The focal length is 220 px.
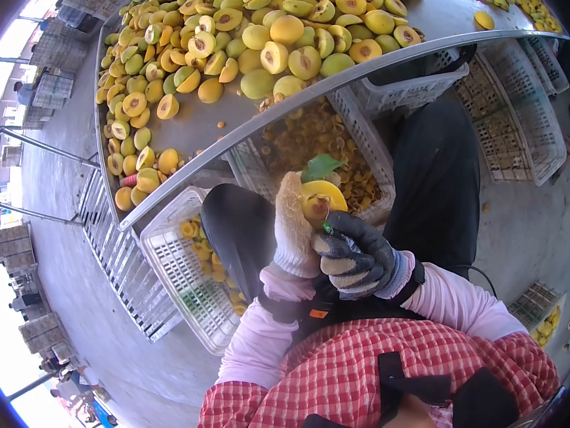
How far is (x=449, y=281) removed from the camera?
0.241 m

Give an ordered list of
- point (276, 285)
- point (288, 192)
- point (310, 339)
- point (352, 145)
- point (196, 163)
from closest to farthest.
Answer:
point (288, 192), point (276, 285), point (310, 339), point (196, 163), point (352, 145)

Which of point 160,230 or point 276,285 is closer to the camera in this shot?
point 276,285

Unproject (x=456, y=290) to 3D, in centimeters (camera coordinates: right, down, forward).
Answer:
(24.5, 11.0, 22.7)

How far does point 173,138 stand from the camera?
42.9cm

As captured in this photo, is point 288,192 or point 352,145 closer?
point 288,192

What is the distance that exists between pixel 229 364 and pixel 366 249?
0.261 m

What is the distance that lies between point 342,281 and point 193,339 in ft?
3.697

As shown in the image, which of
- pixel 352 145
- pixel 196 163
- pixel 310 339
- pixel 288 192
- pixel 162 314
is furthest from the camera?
pixel 162 314

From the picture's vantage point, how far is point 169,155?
0.417 m

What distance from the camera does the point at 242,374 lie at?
24.3 centimetres

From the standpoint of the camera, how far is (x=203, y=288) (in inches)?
31.85

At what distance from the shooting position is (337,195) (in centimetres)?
25.3

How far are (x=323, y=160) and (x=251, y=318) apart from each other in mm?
241

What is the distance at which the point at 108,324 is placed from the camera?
4.432ft

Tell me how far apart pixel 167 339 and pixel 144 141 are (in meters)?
1.217

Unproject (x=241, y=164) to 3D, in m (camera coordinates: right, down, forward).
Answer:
(-0.114, -0.130, 0.562)

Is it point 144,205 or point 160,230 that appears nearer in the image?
point 144,205

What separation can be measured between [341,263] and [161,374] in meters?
1.877

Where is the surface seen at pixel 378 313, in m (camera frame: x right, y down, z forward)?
(0.138, 0.147, 0.280)

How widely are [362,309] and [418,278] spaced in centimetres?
9.5

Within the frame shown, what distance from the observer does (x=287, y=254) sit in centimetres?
26.9

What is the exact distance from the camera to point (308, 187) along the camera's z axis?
0.822 feet
